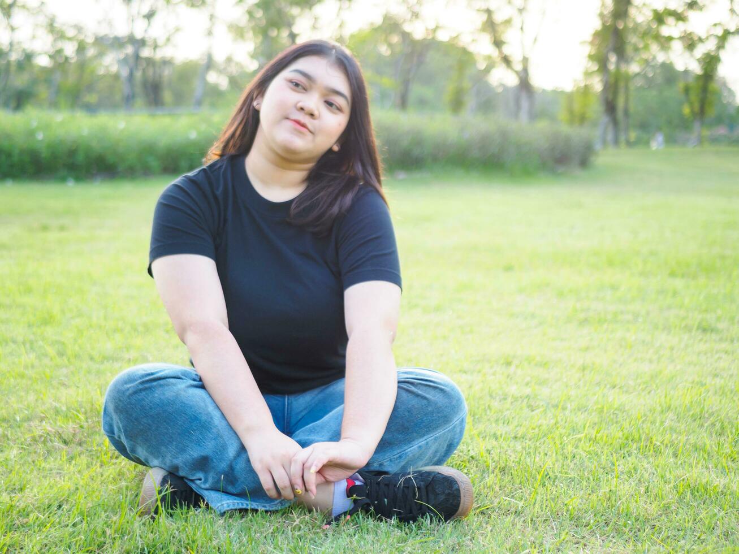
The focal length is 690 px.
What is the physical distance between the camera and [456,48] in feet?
87.8

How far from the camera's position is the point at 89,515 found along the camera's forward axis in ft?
5.67

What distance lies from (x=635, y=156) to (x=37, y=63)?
2512cm

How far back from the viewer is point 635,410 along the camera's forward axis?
2564mm

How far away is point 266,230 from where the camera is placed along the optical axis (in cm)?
204

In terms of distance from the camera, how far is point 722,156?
2191 cm

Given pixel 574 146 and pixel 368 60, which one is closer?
pixel 574 146

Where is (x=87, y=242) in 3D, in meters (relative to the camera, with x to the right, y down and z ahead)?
(-2.48, -0.30, 6.06)

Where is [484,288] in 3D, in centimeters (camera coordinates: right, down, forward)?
(79, 8, 476)

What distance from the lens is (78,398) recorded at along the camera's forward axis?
2.58 meters

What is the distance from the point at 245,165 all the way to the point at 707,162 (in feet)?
67.8

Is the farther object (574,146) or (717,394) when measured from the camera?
(574,146)

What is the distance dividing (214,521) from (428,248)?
182 inches

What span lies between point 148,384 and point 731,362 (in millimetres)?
2669

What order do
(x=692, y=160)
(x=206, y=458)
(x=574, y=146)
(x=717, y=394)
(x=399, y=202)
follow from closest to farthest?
(x=206, y=458), (x=717, y=394), (x=399, y=202), (x=574, y=146), (x=692, y=160)

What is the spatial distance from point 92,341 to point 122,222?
4.15 m

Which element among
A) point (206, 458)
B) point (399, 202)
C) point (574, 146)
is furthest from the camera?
point (574, 146)

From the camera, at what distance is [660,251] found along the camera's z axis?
587 cm

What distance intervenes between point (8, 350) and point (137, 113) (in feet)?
61.4

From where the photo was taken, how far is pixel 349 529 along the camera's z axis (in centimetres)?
170

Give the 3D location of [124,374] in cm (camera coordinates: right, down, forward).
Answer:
(-65, 26, 182)

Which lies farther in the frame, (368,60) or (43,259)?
(368,60)

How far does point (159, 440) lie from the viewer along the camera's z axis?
1791mm
